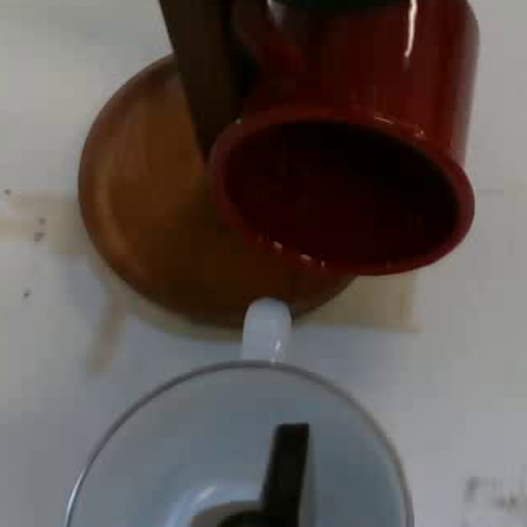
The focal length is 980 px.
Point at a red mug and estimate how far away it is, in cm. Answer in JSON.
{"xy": [338, 167], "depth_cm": 41.5}
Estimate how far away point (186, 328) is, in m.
0.441
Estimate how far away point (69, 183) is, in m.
0.475
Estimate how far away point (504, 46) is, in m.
0.498
